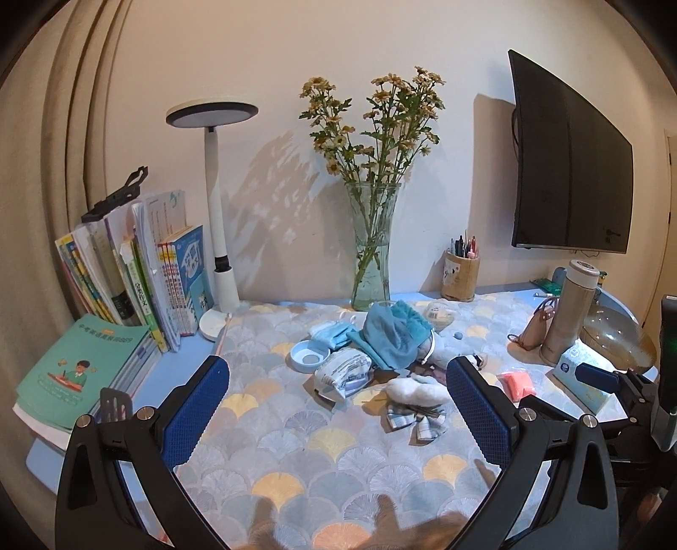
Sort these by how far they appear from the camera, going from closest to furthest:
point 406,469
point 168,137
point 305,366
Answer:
point 406,469, point 305,366, point 168,137

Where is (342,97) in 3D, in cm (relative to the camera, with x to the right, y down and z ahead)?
(1.5, -40.2, 46.1)

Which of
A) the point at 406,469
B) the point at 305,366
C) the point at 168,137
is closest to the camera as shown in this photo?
the point at 406,469

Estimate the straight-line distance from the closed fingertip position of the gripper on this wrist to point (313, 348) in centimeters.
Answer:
32.7

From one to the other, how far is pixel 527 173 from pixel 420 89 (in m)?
0.345

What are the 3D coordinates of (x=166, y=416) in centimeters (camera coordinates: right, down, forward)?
(-5.4, 4.3, 6.2)

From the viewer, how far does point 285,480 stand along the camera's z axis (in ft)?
0.741

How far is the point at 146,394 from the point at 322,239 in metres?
0.491

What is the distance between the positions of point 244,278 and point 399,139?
1.528 ft

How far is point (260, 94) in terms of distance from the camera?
0.442 m

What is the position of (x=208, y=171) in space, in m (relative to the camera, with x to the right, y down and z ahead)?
(-0.250, -0.219, 0.434)

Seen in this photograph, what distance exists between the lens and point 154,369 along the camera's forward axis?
0.383m

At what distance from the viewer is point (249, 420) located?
0.304m

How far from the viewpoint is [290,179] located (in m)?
0.532

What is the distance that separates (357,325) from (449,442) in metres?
0.304

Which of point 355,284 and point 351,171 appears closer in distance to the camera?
point 351,171

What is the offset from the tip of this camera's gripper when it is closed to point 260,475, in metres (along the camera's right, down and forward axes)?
(-0.086, 0.186, 0.098)

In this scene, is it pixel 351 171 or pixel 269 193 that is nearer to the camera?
pixel 351 171

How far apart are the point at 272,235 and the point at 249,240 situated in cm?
5.7

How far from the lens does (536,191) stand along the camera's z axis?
493mm

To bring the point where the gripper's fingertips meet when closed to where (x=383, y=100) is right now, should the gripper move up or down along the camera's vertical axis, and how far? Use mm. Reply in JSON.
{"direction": "up", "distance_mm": 322}

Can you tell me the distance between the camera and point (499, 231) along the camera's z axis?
0.632 m

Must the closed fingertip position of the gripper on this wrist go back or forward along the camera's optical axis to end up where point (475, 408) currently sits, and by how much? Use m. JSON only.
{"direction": "back", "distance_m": 0.053}

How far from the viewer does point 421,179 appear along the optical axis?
559mm

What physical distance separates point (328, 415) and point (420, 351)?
6.62 inches

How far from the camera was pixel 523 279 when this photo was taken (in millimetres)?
710

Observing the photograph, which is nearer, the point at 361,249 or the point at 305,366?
the point at 305,366
